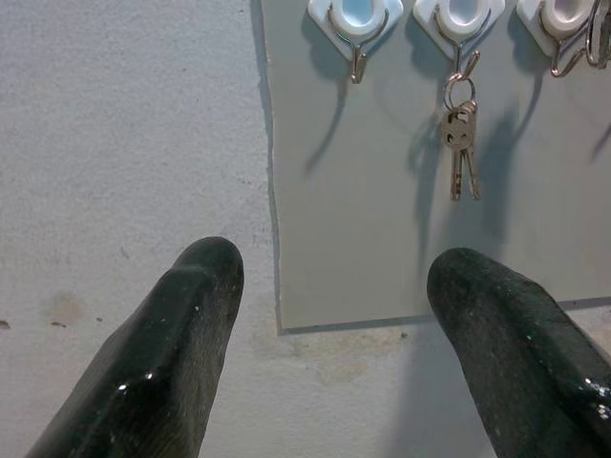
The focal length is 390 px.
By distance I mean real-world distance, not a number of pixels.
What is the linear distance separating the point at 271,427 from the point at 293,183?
207 millimetres

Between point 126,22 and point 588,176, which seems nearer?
point 126,22

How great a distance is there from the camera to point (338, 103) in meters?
0.238

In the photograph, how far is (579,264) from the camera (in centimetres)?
29.2

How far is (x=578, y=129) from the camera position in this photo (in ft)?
0.838

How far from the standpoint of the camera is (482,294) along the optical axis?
0.077 metres

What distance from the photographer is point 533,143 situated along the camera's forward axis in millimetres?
255

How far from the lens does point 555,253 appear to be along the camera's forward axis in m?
0.286

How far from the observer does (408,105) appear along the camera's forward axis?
24.1 centimetres

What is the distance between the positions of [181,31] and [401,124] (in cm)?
14.2

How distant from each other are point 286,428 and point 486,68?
30.8 centimetres

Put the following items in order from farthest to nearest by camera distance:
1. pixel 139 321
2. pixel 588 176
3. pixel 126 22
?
pixel 588 176
pixel 126 22
pixel 139 321

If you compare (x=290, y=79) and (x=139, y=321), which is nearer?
(x=139, y=321)

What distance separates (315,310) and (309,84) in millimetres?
157

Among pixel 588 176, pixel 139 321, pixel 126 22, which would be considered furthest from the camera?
pixel 588 176

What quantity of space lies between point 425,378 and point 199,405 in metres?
0.290

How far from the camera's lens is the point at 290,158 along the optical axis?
24.7cm

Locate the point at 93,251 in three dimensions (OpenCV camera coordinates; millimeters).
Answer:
(-144, 13, 259)

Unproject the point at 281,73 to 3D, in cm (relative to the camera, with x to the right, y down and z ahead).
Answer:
(-1.5, -9.5, 23.0)

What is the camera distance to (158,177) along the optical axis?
0.246 meters

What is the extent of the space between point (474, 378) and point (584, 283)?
0.929ft

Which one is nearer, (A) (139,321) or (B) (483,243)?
(A) (139,321)

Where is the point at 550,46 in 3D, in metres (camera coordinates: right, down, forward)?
(0.150, -0.115, 0.235)
